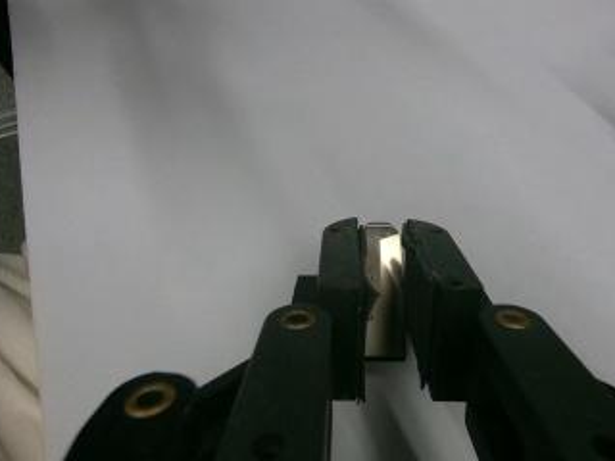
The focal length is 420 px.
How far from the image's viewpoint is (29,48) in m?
0.186

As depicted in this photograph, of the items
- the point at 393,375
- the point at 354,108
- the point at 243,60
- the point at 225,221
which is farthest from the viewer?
the point at 243,60

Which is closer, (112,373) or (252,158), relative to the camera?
(112,373)

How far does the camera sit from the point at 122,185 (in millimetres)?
141

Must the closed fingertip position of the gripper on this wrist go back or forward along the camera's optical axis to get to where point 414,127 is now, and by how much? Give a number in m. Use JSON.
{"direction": "forward", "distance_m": 0.032}

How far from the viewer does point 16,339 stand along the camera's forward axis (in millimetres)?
193

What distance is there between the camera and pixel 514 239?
0.381ft

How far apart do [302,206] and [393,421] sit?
0.066 meters

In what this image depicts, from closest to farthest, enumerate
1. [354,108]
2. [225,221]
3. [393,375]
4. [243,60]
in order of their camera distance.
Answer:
[393,375]
[225,221]
[354,108]
[243,60]

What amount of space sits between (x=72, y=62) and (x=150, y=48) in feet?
0.103

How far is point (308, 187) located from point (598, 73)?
4.81 inches

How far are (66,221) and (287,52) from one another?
103mm

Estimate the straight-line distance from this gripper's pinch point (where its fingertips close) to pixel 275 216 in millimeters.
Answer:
36

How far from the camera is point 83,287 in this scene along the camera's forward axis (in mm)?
122

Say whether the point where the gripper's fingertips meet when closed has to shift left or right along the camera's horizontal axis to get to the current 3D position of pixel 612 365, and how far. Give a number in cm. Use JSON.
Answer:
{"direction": "right", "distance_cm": 5.5}

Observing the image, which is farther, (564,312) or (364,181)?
(364,181)

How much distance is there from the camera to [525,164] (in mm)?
130

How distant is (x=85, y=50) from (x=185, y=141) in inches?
2.94

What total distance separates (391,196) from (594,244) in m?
0.061

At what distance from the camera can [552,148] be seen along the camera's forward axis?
133 mm

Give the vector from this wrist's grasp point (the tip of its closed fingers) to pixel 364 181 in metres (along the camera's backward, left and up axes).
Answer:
(-0.021, 0.001, 0.022)

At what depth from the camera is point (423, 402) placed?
96 millimetres

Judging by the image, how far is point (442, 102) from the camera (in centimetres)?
14.9

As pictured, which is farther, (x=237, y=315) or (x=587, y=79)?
(x=587, y=79)

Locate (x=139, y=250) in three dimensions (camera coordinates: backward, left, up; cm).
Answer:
(-12.7, 4.8, -0.6)

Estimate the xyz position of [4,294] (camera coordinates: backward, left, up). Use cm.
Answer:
(-21.6, 14.5, -3.1)

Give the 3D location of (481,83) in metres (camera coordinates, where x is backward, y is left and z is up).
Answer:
(-0.152, -0.066, 0.056)
